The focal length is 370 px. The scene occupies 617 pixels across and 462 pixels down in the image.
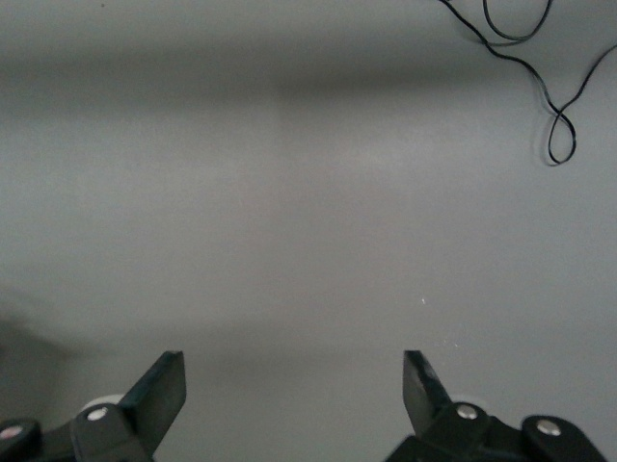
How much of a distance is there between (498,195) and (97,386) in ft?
2.25

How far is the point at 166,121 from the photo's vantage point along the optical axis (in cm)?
55.9

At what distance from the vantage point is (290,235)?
22.05 inches

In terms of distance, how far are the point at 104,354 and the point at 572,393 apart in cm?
72.3

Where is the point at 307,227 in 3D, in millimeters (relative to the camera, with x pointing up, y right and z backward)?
(7, -6, -558)

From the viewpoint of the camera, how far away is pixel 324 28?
539mm

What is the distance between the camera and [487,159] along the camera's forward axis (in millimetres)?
539

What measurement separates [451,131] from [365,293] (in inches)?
10.56

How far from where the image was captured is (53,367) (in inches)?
23.36

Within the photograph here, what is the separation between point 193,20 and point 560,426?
0.63 m

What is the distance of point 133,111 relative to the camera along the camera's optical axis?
1.838ft

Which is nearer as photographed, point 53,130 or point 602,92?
point 602,92

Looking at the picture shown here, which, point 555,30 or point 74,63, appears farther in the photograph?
point 74,63

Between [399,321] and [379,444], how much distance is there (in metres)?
0.20

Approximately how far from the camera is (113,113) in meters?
0.56

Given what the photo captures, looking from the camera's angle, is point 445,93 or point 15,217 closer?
point 445,93

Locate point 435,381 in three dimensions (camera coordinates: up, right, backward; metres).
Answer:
(-0.050, 0.041, -0.124)

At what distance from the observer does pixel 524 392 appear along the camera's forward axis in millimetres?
559

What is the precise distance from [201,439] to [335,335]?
0.27 m

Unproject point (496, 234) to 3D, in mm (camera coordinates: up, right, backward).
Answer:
(-3, 273, -545)

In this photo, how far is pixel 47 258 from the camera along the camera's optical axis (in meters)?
0.58
